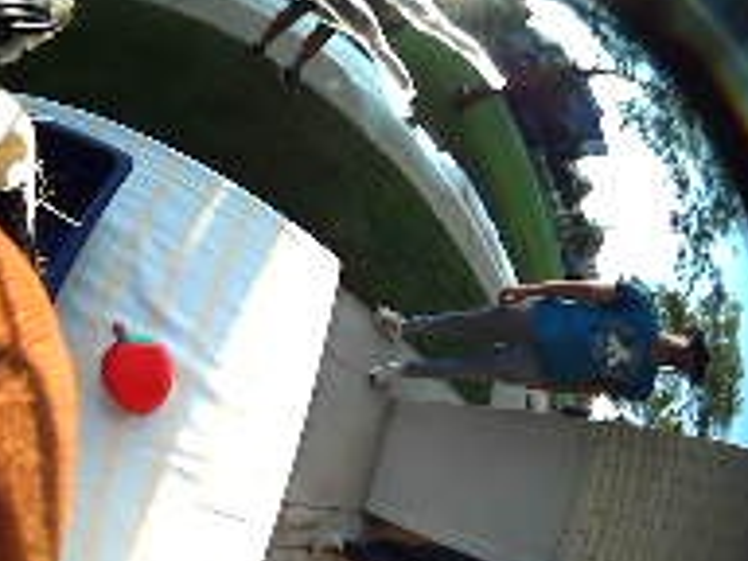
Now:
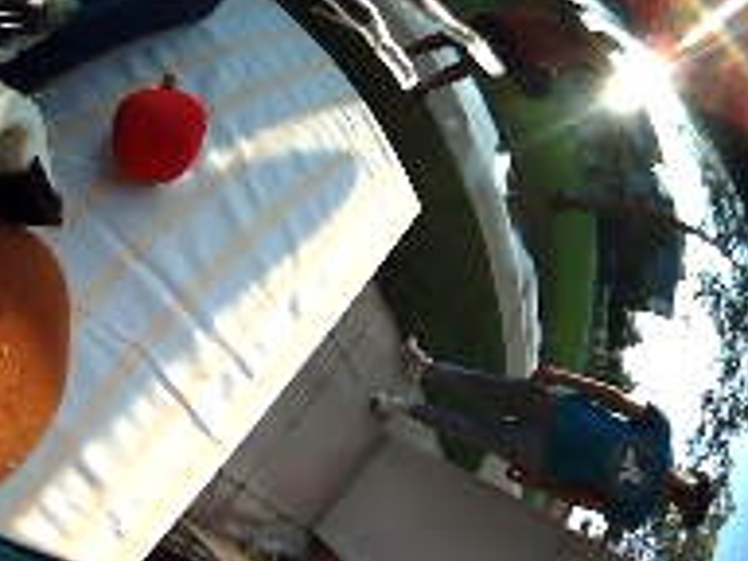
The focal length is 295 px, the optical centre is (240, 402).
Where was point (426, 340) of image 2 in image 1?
[395, 302]
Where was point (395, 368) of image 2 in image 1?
[375, 337]
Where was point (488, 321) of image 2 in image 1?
[444, 250]
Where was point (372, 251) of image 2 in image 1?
[317, 334]
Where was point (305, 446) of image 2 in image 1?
[327, 444]
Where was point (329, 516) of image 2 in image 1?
[373, 490]
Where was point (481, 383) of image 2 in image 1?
[457, 323]
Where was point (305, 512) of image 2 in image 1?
[351, 496]
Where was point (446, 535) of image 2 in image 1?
[479, 469]
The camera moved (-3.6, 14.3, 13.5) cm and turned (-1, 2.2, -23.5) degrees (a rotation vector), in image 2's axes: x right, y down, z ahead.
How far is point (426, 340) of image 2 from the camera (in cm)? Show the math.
Same point in image 1: (395, 302)
Lens distortion: too large to triangulate
Depth ≈ 167.5 cm
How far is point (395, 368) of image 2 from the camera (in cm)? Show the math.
Same point in image 1: (375, 337)
Lens distortion: too large to triangulate
Depth ≈ 164.3 cm
